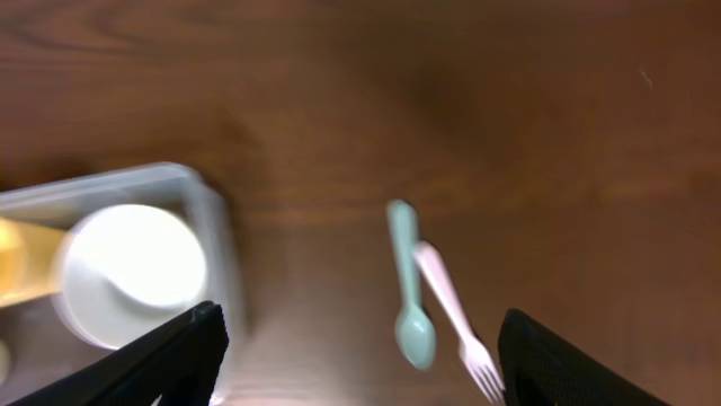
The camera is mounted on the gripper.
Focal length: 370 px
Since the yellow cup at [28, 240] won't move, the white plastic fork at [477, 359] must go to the left in the image to meet it.
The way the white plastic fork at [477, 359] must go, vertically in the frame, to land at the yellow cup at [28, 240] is up.
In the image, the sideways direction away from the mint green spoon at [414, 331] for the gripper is left.
